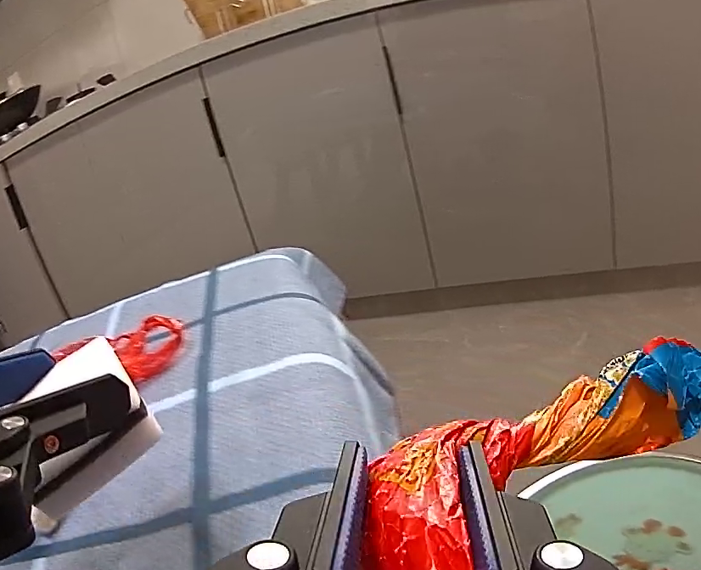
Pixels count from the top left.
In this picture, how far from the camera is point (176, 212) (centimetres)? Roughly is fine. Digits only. 131
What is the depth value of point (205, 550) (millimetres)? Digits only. 202
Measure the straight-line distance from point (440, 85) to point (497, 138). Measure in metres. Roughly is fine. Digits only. 0.16
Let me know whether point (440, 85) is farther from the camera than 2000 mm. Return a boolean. false
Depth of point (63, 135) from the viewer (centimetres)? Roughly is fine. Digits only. 128
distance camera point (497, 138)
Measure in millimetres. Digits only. 1033
